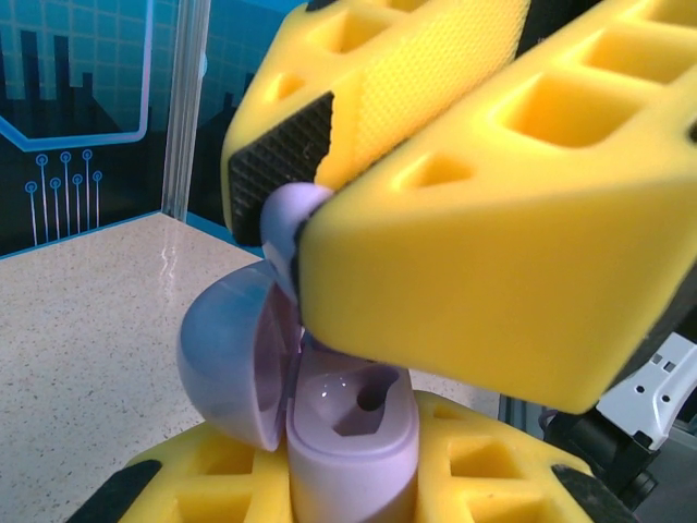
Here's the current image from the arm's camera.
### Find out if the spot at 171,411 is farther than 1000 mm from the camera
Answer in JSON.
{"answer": false}

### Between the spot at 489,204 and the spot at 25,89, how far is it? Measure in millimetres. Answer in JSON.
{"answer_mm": 722}

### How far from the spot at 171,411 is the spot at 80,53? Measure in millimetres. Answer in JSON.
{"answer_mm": 525}

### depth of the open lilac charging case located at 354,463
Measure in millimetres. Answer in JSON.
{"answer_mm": 53}

